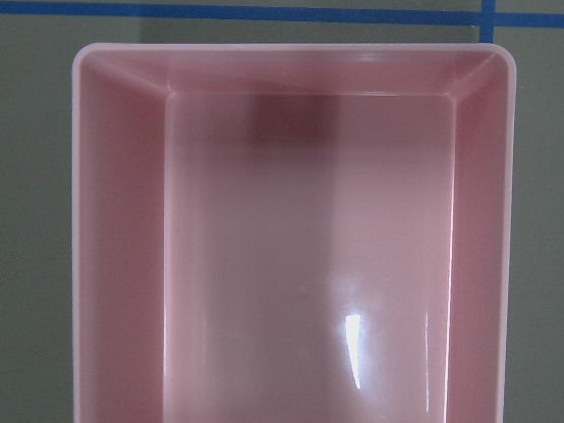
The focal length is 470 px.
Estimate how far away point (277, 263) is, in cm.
36.5
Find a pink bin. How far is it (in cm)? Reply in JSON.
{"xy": [290, 208], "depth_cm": 36.2}
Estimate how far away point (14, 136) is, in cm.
37.7
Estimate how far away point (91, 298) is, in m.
0.286
